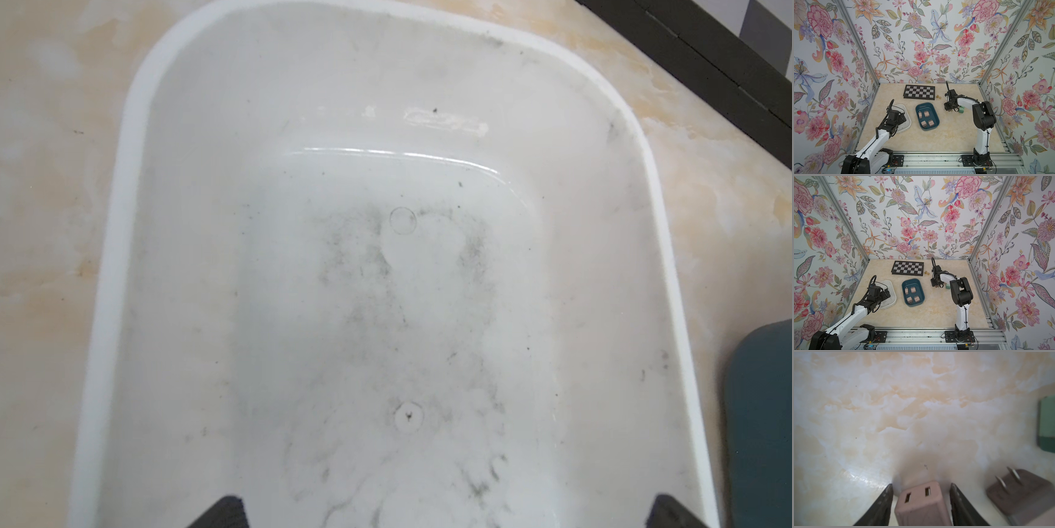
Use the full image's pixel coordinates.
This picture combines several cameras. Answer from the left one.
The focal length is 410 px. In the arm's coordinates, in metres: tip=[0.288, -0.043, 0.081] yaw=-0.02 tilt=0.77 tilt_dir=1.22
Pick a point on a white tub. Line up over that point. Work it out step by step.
White tub: pixel (122, 249)
Spot straight below the gripper: (396, 473)
Gap right in the picture: about -0.077 m
Gap up in the picture: about 0.057 m
Picture right, in the arm's axes = (cos(yaw), sin(yaw)) = (cos(-0.02), sin(-0.02)) = (1.000, -0.020)
Picture up, in the arm's axes = (-sin(yaw), cos(yaw)) = (0.020, 1.000)
Move = gap right * picture right + gap up * picture up = -0.077 * (1.000, -0.020) + 0.057 * (0.020, 1.000) = (-0.076, 0.059) m
Target = tip + move = (0.288, -0.043) + (-0.076, 0.059) = (0.212, 0.016) m
Distance to move = sqrt((-0.076)^2 + 0.059^2) = 0.096 m
Lined up to begin with (within 0.02 m)? 0.096 >= 0.02, so no
